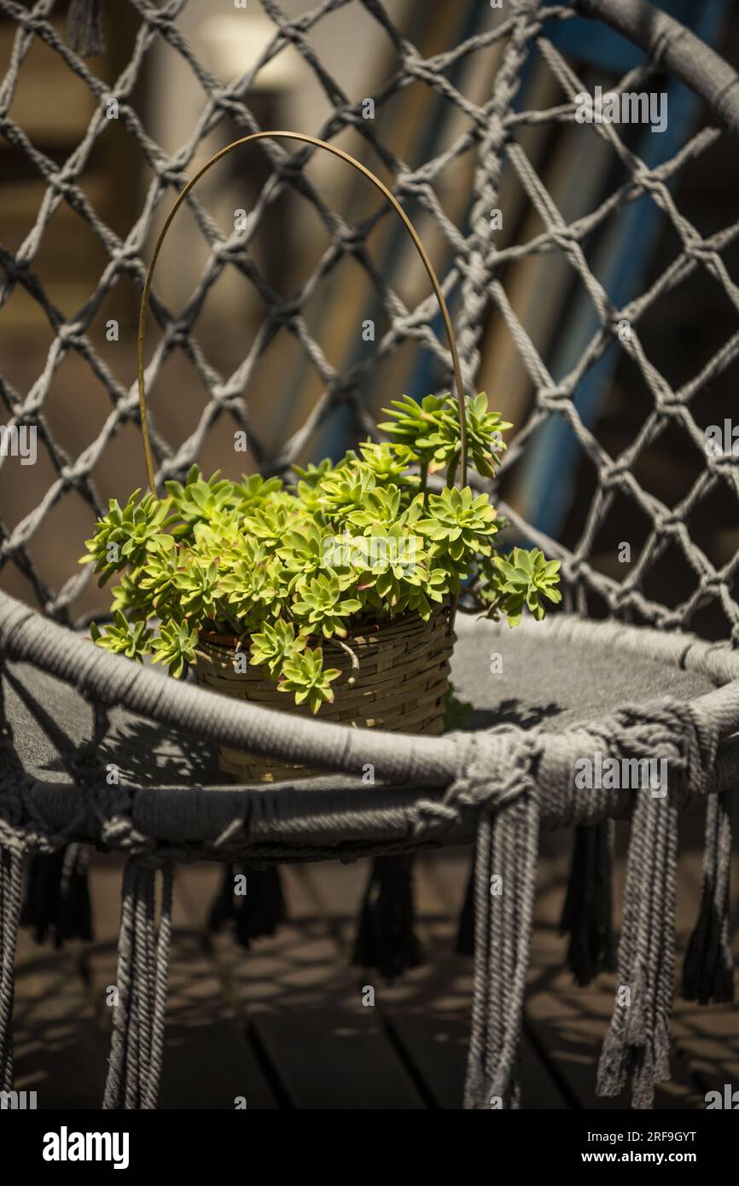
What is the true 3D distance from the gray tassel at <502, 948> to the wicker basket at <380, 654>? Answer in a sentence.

The gray tassel at <502, 948> and the wicker basket at <380, 654> sit about 0.6 feet from each other.

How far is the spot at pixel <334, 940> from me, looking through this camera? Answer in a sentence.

Relative to the camera, the spot at pixel <334, 940> sits at a depth of 5.9 feet.

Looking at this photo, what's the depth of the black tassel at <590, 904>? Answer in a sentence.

The black tassel at <590, 904> is at a depth of 5.2 feet.

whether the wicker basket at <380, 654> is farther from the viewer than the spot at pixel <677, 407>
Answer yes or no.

no

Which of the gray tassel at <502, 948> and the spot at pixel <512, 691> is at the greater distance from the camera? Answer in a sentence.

Comparing the gray tassel at <502, 948> with the spot at pixel <512, 691>, the object at greater depth is the spot at pixel <512, 691>.

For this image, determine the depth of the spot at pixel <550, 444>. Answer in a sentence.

The range from the camera to the spot at pixel <550, 444> is 6.3 feet.

